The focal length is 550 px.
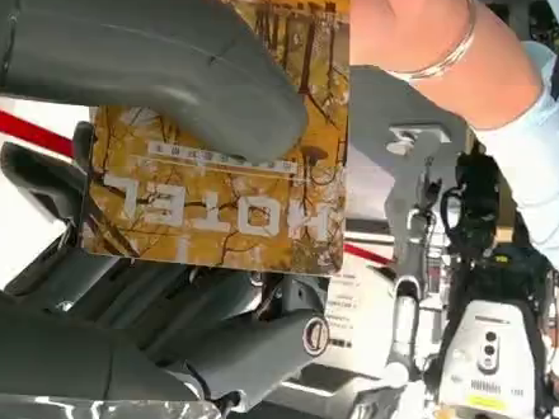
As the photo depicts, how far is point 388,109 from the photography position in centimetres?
303.5

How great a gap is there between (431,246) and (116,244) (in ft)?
6.219

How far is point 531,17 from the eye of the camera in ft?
6.065

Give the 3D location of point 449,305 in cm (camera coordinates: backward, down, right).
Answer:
(-181.5, 31.8, 56.1)

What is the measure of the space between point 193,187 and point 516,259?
1.859 metres

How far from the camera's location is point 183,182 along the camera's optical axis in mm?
113

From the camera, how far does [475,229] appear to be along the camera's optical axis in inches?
73.22

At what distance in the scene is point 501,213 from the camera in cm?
186.6

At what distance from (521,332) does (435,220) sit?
0.485 metres

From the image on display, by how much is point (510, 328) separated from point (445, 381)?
0.841 ft

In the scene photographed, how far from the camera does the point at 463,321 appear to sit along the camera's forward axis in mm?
1713

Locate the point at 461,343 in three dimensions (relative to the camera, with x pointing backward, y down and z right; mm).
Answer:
(-1696, 416, 565)

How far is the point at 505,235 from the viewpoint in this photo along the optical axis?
1.841 metres

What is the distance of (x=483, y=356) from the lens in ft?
5.401

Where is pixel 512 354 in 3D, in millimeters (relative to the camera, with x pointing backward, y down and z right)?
(-1617, 431, 690)

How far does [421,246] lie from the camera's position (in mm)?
1912
